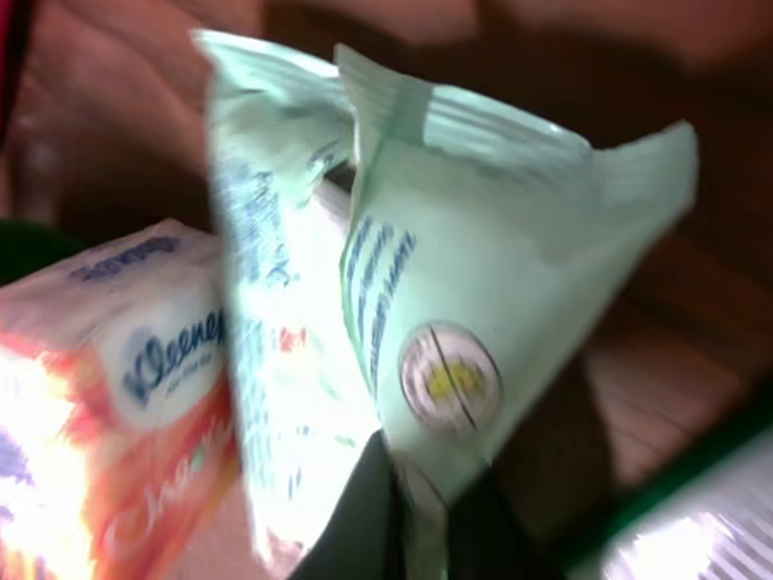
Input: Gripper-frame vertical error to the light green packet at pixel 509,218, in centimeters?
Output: The up/down move of the end effector in its own frame that lines it up with the light green packet at pixel 509,218 is 4.4 cm up.
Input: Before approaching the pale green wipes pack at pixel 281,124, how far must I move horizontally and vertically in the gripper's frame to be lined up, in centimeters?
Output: To center the pale green wipes pack at pixel 281,124 on the tool axis, the gripper moves 2.3 cm to the left and 5.5 cm up.
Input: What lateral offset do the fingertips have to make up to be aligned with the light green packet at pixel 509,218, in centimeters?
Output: In the left-right direction, the light green packet at pixel 509,218 is displaced from the claw by 1.5 cm to the right.
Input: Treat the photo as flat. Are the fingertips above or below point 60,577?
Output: In the photo, the fingertips are above point 60,577.
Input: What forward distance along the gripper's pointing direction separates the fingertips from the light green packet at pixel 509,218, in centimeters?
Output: The gripper's remaining advance to be level with the light green packet at pixel 509,218 is 0.6 cm.
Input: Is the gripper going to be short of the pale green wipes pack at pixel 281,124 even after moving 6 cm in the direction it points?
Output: No.
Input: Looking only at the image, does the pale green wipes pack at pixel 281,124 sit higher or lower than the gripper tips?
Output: In the image, the pale green wipes pack at pixel 281,124 appears higher than the gripper tips.
